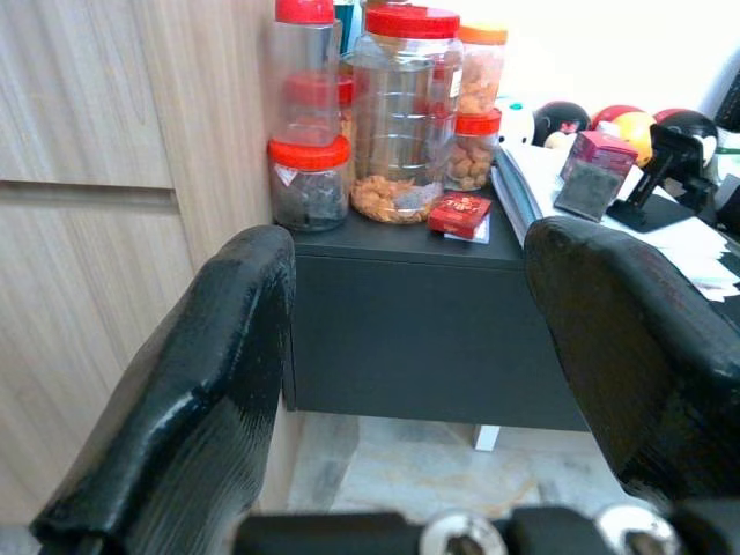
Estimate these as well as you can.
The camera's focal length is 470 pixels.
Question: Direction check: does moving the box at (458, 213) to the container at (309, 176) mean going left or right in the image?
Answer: Left

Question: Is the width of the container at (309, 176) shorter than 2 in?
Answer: No

